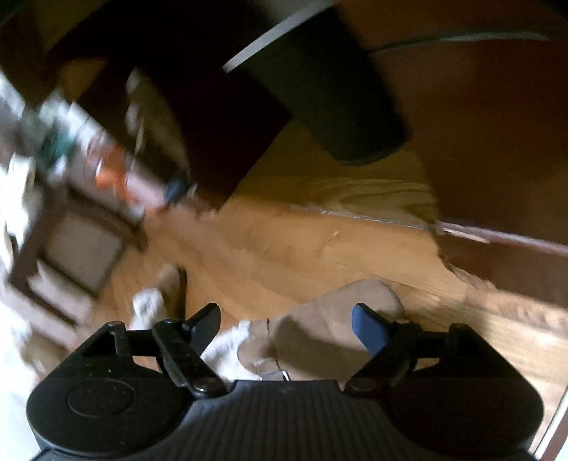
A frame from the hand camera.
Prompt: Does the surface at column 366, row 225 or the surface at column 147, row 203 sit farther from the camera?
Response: surface at column 147, row 203

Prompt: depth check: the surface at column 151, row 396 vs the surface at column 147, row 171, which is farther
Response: surface at column 147, row 171

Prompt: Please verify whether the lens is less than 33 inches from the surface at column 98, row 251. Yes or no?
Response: no

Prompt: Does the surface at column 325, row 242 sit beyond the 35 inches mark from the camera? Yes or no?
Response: no

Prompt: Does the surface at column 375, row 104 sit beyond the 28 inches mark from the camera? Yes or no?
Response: no

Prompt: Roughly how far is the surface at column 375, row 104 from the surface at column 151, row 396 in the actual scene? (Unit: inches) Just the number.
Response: 16.3

